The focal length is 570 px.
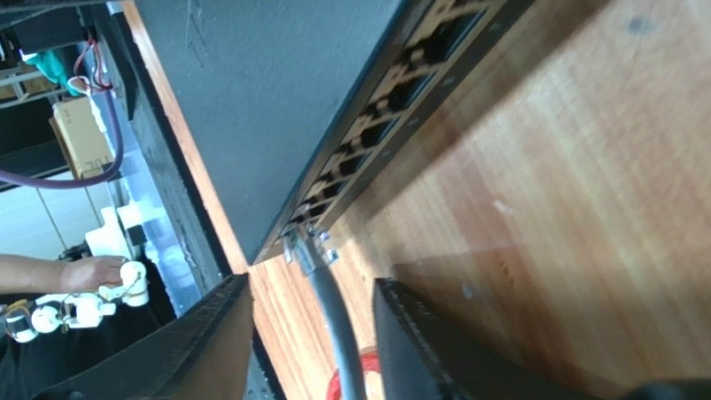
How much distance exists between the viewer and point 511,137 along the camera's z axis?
0.299 ft

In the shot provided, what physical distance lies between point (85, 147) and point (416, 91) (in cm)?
400.7

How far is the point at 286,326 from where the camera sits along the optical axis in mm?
274

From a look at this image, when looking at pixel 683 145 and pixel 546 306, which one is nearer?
pixel 683 145

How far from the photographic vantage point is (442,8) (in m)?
0.065

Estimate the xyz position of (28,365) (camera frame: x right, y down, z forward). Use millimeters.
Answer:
(-541, 273, 900)

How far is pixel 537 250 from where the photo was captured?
0.094 metres

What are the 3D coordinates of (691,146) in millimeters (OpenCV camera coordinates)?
(37, -6, 66)

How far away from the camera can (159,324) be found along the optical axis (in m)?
0.980

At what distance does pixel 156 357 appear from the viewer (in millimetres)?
86

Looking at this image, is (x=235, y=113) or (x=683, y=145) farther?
(x=235, y=113)

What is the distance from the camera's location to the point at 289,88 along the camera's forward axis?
0.319 ft

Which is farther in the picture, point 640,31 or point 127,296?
point 127,296

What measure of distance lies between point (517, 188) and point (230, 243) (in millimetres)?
254

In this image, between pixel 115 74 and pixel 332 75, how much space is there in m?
0.403

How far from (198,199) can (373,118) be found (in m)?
0.319

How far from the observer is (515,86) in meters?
0.087

